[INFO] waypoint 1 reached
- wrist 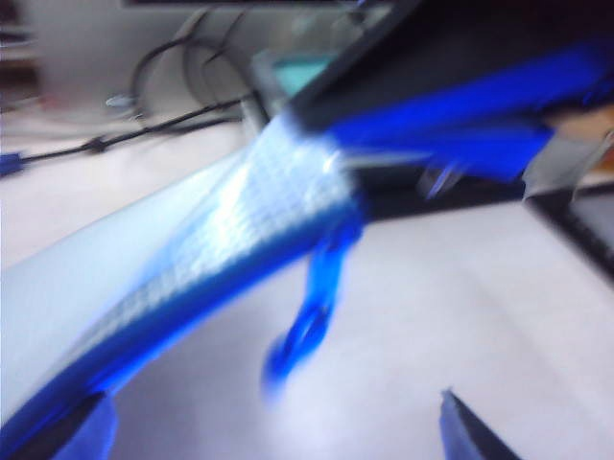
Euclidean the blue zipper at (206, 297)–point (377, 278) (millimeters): 323
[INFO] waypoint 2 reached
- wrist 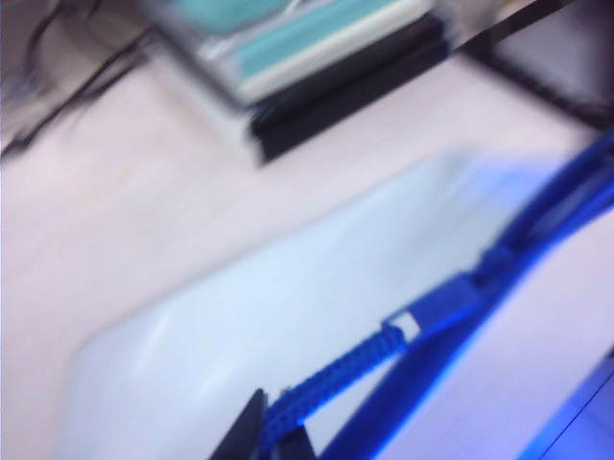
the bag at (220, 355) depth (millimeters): 329
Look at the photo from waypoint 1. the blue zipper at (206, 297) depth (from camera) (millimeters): 87
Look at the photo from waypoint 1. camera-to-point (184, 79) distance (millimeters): 552
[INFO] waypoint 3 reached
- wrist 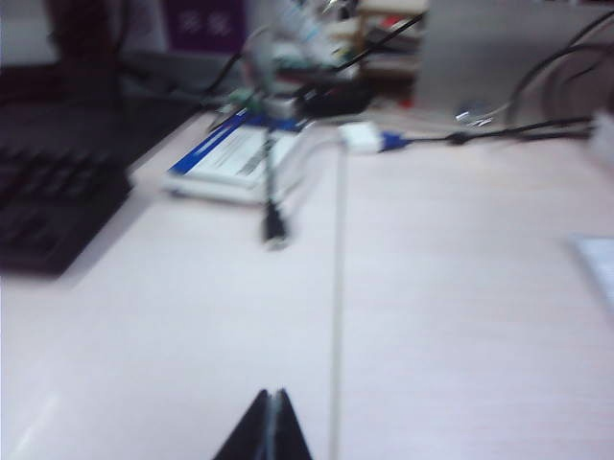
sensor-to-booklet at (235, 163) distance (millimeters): 435
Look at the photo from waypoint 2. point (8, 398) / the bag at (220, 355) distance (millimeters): 154
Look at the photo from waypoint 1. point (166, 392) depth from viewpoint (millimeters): 294
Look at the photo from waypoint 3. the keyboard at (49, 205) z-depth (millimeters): 342
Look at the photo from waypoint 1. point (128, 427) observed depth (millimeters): 274
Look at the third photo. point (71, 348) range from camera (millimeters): 266
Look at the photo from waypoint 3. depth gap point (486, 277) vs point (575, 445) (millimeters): 112
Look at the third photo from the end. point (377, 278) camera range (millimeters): 399
